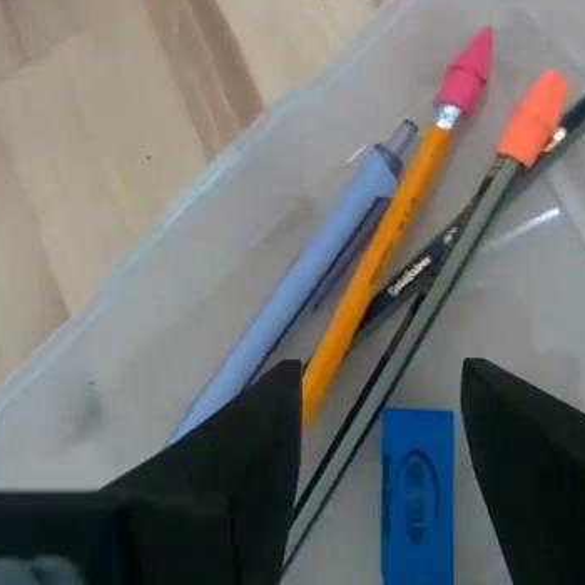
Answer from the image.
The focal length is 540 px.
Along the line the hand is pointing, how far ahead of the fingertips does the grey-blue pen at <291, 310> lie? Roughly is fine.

It's 0.05m.

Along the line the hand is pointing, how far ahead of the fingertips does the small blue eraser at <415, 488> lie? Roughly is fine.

It's 0.02m.

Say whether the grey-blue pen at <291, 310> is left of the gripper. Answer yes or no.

yes

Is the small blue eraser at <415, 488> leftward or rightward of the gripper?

Right, as far as I can tell.

